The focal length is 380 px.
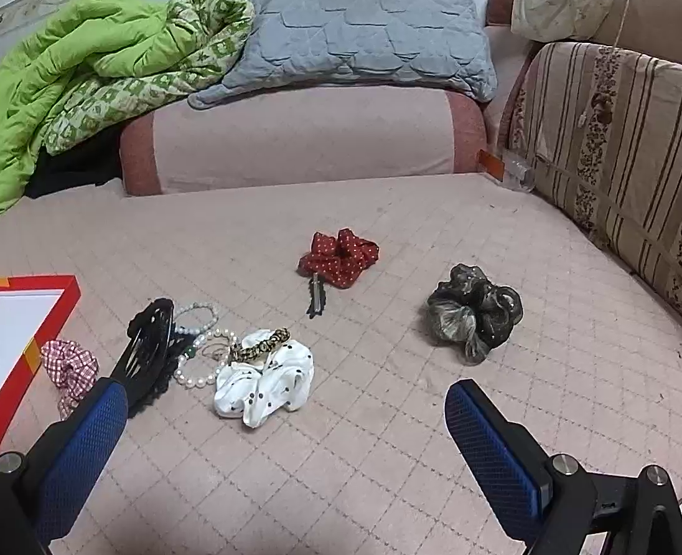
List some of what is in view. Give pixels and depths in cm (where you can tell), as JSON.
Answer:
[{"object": "dark hair clip", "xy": [316, 303], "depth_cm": 41.7}, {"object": "white dotted scrunchie", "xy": [266, 389], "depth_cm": 26.5}, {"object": "dark grey scrunchie", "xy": [475, 311], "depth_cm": 35.6}, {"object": "pearl bracelet", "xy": [195, 377]}, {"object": "red dotted scrunchie", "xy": [341, 256], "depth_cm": 46.2}]

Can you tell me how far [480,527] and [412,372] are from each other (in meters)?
0.157

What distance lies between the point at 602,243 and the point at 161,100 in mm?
881

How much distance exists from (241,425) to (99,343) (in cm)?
19.6

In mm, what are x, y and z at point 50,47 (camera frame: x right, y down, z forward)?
(-641, -533, 561)

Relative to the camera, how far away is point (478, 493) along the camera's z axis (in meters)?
0.235

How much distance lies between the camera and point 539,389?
313 millimetres

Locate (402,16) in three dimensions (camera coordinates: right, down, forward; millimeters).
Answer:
(158, -572, 699)

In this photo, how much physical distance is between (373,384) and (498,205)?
46.7 centimetres

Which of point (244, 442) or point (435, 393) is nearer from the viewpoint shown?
point (244, 442)

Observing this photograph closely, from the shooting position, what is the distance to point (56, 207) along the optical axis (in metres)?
0.620

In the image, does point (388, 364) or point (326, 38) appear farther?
point (326, 38)

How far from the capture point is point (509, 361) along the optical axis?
1.134 ft

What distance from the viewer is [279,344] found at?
0.323 metres

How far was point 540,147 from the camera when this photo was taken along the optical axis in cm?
66.9

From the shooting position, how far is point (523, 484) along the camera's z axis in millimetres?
68

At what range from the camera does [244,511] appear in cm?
22.0

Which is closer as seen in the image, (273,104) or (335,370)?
(335,370)
